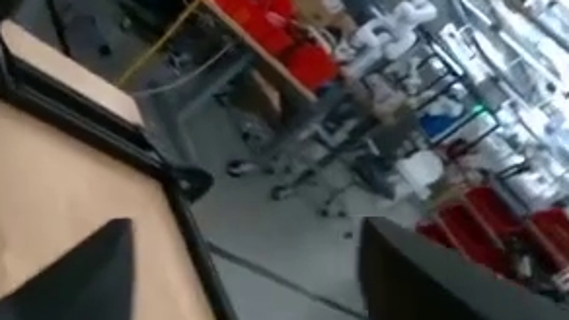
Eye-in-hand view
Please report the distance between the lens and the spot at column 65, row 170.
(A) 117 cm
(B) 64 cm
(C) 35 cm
(B) 64 cm
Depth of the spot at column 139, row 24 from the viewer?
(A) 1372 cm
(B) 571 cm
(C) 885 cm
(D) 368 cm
(D) 368 cm
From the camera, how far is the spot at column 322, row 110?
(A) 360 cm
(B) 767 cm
(A) 360 cm
